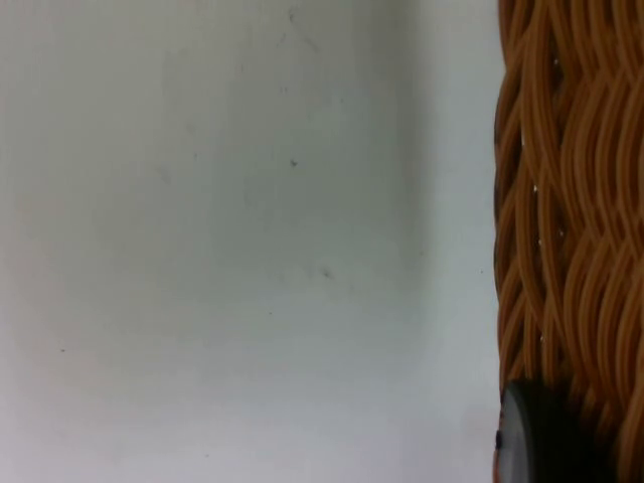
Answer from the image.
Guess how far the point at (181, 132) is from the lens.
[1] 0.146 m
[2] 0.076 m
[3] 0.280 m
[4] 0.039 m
3
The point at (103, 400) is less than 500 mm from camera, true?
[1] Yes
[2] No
1
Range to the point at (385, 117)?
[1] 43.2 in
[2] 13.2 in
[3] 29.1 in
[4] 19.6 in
2
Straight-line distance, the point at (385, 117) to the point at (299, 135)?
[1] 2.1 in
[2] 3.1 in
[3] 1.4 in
1
